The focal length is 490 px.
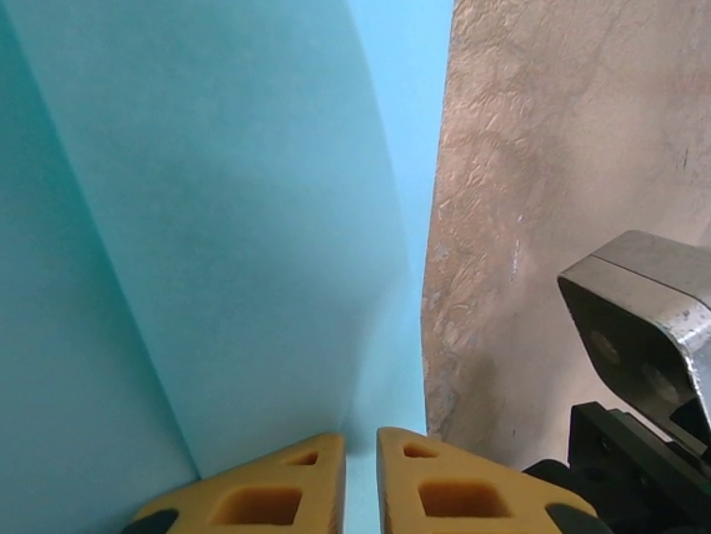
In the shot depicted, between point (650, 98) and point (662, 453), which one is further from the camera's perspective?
point (650, 98)

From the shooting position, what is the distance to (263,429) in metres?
0.079

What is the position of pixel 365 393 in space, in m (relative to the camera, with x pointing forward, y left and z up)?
(0.097, -0.002, -0.025)

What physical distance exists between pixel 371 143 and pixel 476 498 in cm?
5.8

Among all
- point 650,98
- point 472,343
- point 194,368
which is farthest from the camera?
point 650,98

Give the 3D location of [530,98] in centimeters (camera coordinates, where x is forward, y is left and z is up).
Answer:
(11.7, -4.2, 4.0)

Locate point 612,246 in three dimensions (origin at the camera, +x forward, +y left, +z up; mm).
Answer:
(121, -64, 5)

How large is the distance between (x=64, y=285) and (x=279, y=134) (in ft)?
0.110

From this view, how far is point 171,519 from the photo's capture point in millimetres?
61

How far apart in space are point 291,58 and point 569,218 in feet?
0.386

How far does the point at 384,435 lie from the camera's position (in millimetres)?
86

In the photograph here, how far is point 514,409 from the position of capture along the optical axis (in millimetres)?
162

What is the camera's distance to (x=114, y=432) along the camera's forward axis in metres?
0.060

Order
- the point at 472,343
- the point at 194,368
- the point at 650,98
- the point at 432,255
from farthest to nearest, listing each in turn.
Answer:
the point at 650,98
the point at 472,343
the point at 432,255
the point at 194,368

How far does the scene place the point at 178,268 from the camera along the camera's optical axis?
0.062m

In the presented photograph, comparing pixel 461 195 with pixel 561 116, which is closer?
pixel 461 195

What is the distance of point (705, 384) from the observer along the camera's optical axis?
0.093 metres

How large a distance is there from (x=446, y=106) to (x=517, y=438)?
127 mm

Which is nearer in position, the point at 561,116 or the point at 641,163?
the point at 561,116

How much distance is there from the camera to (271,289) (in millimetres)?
74

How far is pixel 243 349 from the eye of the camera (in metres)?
0.073

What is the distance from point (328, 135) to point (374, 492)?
7.7 centimetres

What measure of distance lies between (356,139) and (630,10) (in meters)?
0.123
